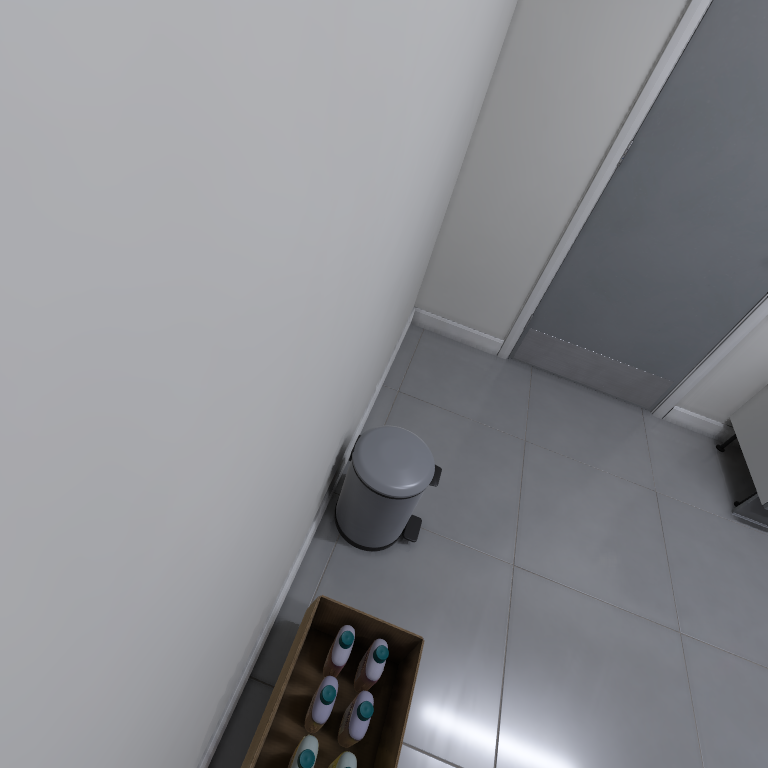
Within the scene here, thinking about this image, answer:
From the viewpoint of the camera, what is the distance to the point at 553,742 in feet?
4.137

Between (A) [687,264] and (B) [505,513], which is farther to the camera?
(A) [687,264]

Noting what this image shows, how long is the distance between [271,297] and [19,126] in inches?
9.39

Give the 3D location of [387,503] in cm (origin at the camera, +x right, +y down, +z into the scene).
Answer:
(1.0, 33.9, 130.3)

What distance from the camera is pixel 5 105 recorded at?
0.404 feet

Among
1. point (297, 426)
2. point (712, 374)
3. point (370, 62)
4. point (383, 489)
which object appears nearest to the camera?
point (370, 62)

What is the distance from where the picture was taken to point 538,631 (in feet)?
4.800

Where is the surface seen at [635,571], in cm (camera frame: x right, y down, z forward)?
(93.1, 69.4, 170.0)

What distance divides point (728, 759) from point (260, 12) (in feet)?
6.534

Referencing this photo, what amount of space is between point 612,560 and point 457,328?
1.248 meters

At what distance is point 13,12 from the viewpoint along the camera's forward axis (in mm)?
117

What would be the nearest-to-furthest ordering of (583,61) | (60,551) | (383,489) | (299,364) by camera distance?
(60,551)
(299,364)
(383,489)
(583,61)

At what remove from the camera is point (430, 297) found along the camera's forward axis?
232.3 centimetres

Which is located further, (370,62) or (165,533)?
(370,62)

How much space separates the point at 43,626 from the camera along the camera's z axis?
0.232 metres

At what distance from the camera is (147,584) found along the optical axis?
0.343 meters

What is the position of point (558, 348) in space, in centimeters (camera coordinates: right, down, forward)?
(87.3, -17.8, 229.8)

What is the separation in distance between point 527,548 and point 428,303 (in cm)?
125.3

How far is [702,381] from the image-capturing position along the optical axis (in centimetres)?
218.6

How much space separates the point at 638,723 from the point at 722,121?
1940 millimetres

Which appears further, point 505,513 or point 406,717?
point 505,513

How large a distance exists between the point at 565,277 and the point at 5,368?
217.7cm

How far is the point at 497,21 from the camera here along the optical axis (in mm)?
1176
